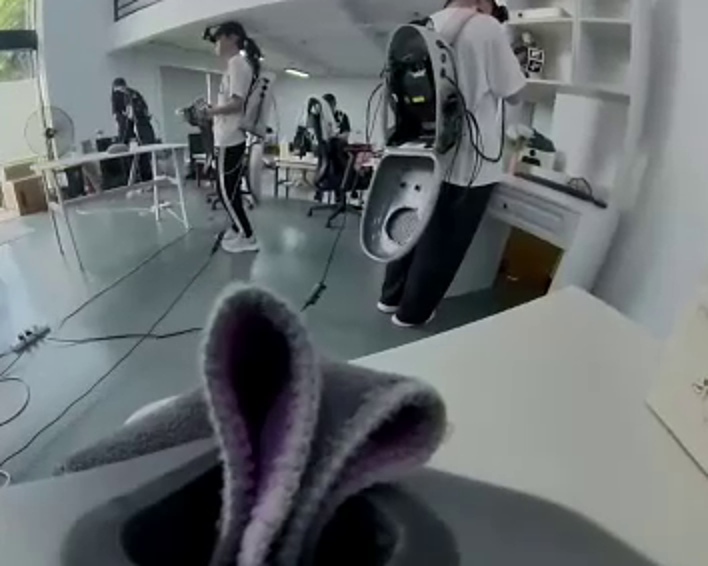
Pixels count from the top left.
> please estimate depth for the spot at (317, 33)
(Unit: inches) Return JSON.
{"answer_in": 137.7}
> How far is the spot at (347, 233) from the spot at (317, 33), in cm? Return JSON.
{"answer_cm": 309.2}
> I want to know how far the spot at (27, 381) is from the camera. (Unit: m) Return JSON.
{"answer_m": 0.742}
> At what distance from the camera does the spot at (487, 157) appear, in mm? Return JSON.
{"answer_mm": 1134}
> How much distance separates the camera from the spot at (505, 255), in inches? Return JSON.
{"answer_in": 86.8}
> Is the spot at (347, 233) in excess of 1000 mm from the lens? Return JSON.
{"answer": true}
